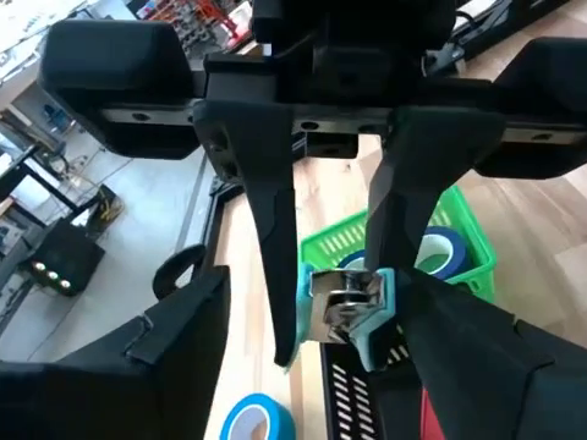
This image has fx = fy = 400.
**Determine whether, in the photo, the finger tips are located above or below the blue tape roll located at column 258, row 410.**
The finger tips appear above the blue tape roll located at column 258, row 410 in the photo.

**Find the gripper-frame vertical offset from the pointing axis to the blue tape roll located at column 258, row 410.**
Move the gripper 20.2 cm down.

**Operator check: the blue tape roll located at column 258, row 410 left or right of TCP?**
Pretty sure it's left.

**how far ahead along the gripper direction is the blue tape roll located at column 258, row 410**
I'd say 15.9 cm.

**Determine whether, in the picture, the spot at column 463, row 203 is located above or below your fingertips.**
In the picture, the spot at column 463, row 203 is above the fingertips.

